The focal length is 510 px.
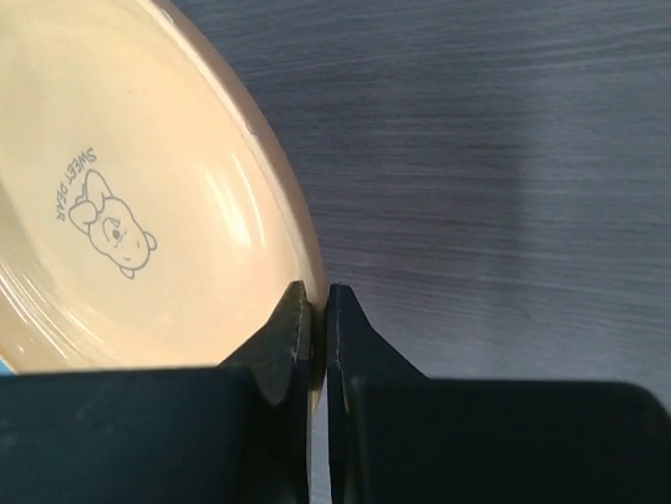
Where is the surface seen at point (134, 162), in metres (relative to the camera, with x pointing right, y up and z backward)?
(-0.065, 0.029, -0.162)

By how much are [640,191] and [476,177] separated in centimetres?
7.3

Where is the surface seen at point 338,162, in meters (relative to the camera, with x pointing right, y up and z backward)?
(0.001, 0.053, -0.301)

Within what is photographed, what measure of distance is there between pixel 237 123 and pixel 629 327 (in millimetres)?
201

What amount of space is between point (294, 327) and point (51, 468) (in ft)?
0.251

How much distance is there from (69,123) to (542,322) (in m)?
0.216

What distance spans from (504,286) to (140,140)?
0.592 ft

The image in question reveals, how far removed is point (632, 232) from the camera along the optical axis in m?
0.225

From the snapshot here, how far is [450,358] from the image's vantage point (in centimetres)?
26.8

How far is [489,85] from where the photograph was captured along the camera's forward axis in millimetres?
256

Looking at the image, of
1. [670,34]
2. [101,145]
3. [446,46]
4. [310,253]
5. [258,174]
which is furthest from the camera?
[446,46]

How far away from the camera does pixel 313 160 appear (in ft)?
1.017

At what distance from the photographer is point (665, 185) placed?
0.218 metres

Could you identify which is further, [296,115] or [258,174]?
[296,115]

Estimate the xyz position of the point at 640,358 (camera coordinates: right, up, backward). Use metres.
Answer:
(0.133, -0.046, -0.224)

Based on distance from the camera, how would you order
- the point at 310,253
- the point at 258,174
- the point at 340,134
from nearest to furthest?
the point at 310,253 → the point at 258,174 → the point at 340,134

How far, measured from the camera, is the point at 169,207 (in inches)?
6.45

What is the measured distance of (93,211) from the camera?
0.587 feet

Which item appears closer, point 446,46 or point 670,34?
point 670,34

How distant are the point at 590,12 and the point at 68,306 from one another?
0.866 feet

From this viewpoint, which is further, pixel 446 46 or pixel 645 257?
pixel 446 46

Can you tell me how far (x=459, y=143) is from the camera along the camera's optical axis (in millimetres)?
264

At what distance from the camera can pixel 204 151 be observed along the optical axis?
14.8cm
